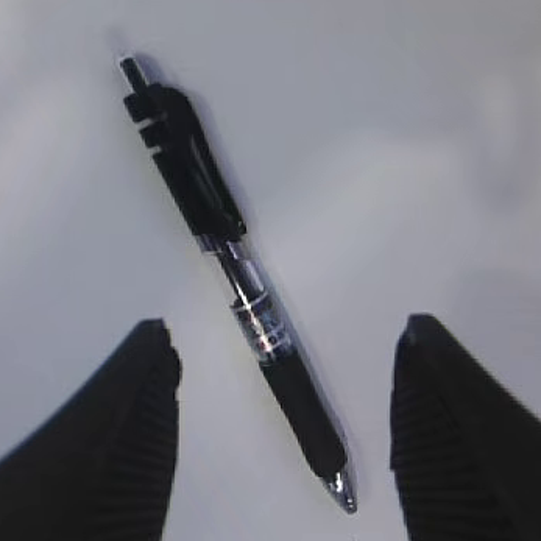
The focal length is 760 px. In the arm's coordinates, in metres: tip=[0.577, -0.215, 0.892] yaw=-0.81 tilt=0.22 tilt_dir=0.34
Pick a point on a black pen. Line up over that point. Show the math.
Black pen: pixel (158, 108)
Where the gripper would land: (243, 188)
Offset right in the picture ~ -0.023 m
Offset up in the picture ~ 0.025 m
Picture right, in the arm's axes = (cos(yaw), sin(yaw)) = (cos(-0.81), sin(-0.81)) = (0.689, -0.724)
Picture up, in the arm's axes = (-sin(yaw), cos(yaw)) = (0.724, 0.689)
Move = offset right * picture right + offset up * picture up = -0.023 * (0.689, -0.724) + 0.025 * (0.724, 0.689) = (0.002, 0.034) m
New position = tip + move = (0.577, -0.215) + (0.002, 0.034) = (0.579, -0.181) m
Length of the move = sqrt(0.002**2 + 0.034**2) = 0.034 m
Lined up already (within 0.02 m)? 0.034 >= 0.02, so no
